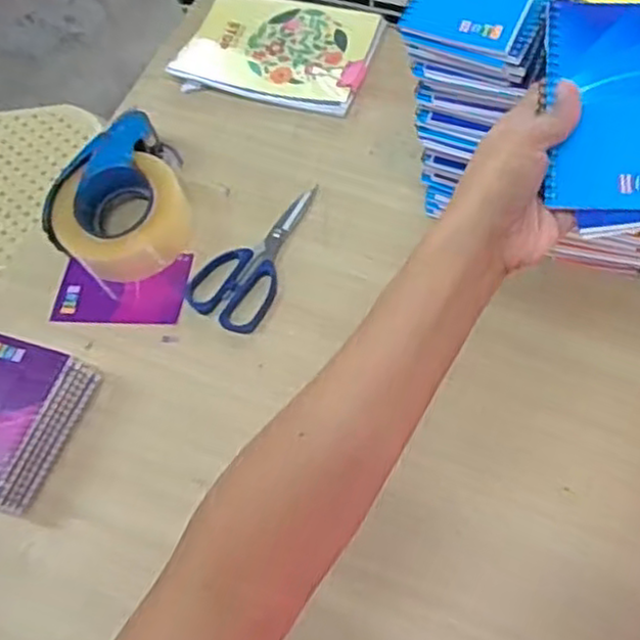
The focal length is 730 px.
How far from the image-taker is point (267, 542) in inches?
14.71

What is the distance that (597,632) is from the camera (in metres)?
0.59

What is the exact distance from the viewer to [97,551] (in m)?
0.70

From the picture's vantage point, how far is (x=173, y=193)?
0.78 metres

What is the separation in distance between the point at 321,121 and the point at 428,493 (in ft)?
1.46

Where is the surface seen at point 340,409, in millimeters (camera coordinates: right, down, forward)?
(13, 46, 387)

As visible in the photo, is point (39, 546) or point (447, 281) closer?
point (447, 281)

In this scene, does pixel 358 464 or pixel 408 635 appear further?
pixel 408 635

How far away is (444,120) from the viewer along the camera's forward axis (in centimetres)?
60.5

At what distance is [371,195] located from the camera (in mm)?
794

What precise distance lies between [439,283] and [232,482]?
0.487ft

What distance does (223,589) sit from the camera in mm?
363

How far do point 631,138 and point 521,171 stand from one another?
0.08 metres

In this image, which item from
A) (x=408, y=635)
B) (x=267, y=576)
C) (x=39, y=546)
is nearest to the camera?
(x=267, y=576)

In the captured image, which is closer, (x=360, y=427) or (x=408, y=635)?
(x=360, y=427)

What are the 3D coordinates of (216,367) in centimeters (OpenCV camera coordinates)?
(-9.8, 4.4, 74.0)

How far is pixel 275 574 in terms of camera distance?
37.3 centimetres

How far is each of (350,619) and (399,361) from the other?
1.063ft

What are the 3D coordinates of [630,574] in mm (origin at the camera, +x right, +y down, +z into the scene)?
(259, 210, 594)

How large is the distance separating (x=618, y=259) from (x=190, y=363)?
43.3 cm

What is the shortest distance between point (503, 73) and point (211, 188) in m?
0.42

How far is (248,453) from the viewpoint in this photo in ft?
1.30

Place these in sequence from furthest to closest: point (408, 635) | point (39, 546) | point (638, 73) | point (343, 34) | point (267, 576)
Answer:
point (343, 34), point (39, 546), point (408, 635), point (638, 73), point (267, 576)
